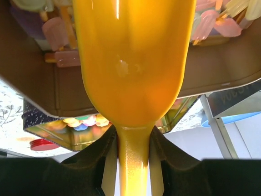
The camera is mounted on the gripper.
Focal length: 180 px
Need depth of the orange scoop near (131, 61) from the camera. I need it in centimetres. Just the number.
11.4
Please compute the straight-line distance between the orange scoop near (131, 61) and the surface at (179, 142). I need it in centimetres. Just the number.
59.2
Does the surface at (50, 111) lie beyond 7.6 cm of the camera? (Y/N)
Y
How far is the surface at (168, 37) located from the surface at (57, 54) in centimetres? Just the number.
8.8
Range to the surface at (57, 54) in centimetres? Just the number.
14.4
Give me the depth of the surface at (29, 188). I need it in centimetres. Just the number.
3.1
